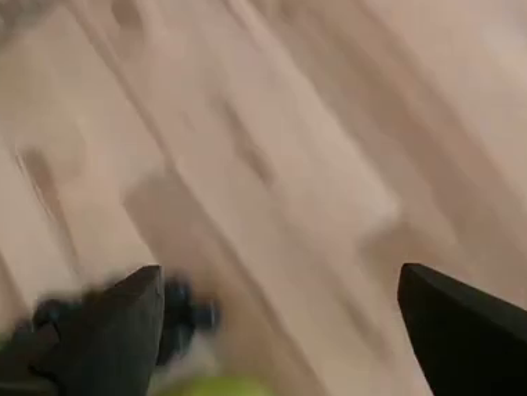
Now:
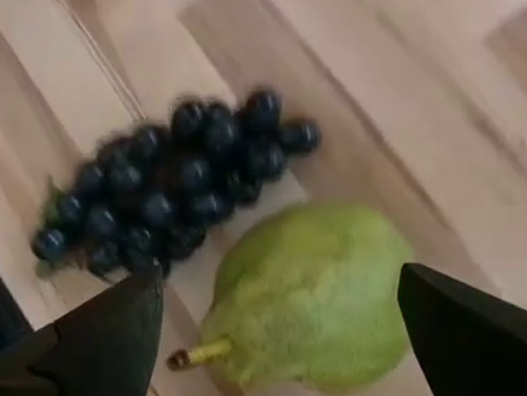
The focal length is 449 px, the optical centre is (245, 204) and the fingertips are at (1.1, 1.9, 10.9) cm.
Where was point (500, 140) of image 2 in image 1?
[367, 331]
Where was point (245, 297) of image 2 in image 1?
out of view
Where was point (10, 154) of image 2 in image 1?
out of view
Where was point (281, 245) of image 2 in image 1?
out of view
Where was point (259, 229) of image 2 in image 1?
out of view
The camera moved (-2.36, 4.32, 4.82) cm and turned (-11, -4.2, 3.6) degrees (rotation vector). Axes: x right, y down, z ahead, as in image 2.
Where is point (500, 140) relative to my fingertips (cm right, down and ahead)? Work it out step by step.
In image 1: (367, 331)
Lens distortion: small
Without the rotation = (367, 331) rotated by (11, 4.2, -3.6) degrees = (403, 235)
Shift in x = 403 − 500 = -97 px
Pixels from centre = 403 − 245 = 158 px
Depth = (focal length × move right − pixels from centre × move ahead) ÷ shift = (449 × (-2.36) − 158 × 4.82) ÷ (-97) = (-1059.64 − 761.56) ÷ (-97) = -1821.2 ÷ (-97) = 18.8 cm
Right of the camera = (x − centre x) × depth ÷ focal length = (500 − 245) × 18.8 ÷ 449 = 10.7 cm
Down from the camera = (y − centre y) × depth ÷ focal length = (140 − 204) × 18.8 ÷ 449 = -2.7 cm
From the fingertips = (right, down, depth) − fingertips = (10.7, -2.7, 18.8) − (1.1, 1.9, 10.9) = (9.6, -4.6, 7.9) cm
Between the fingers? no
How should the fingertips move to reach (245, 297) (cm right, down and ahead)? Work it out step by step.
In image 1: out of view, so can't triangulate
Depth by eye ≈ 14.7 cm
Right of the camera = (x − centre x) × depth ÷ focal length = (245 − 245) × 14.7 ÷ 449 = 0.0 cm
Down from the camera = (y − centre y) × depth ÷ focal length = (297 − 204) × 14.7 ÷ 449 = 3.0 cm
From the fingertips = (right, down, depth) − fingertips = (0.0, 3.0, 14.7) − (1.1, 1.9, 10.9) = (-1.1, 1.1, 3.8) cm
Between the fingers? no
